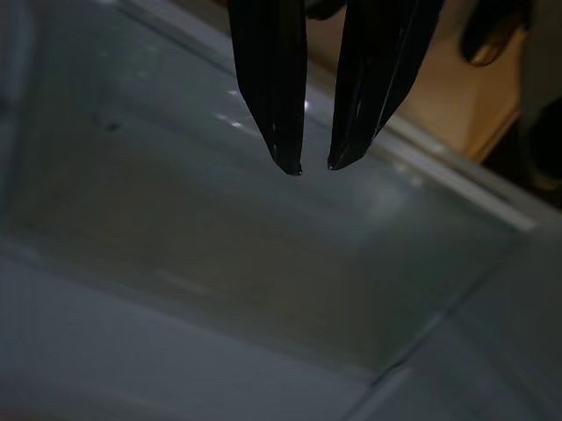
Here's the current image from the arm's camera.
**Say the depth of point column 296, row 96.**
approximately 72 millimeters

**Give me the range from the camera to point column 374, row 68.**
approximately 66 millimeters

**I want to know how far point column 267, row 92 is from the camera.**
approximately 71 millimeters

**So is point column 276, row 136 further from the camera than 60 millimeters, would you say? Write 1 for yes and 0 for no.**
1

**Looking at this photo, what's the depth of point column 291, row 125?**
approximately 78 millimeters

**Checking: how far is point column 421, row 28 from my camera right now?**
approximately 63 millimeters

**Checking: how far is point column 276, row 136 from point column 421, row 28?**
approximately 36 millimeters

